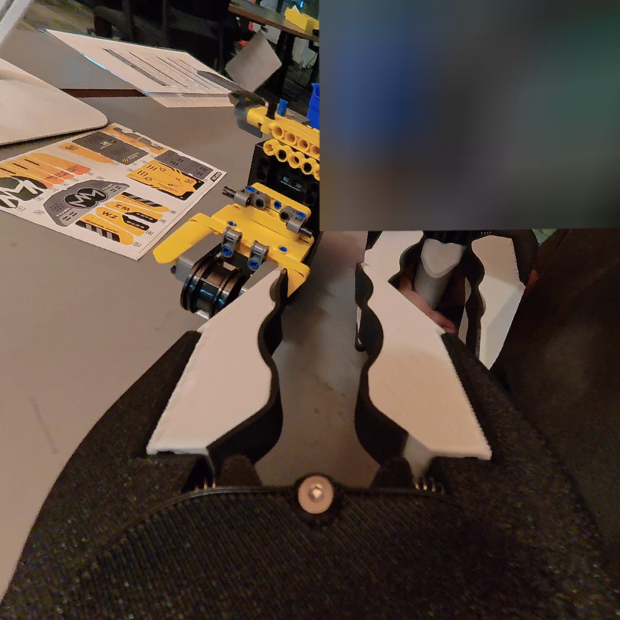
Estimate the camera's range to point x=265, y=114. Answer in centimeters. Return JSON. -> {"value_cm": 17.0}
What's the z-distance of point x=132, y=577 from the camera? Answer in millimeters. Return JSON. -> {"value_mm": 45}
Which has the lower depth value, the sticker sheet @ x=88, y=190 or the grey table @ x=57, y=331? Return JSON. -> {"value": "grey table"}
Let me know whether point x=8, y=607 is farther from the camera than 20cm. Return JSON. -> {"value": false}
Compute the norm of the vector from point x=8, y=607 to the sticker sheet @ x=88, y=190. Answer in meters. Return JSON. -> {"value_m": 0.261}
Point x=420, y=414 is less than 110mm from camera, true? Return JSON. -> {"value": true}
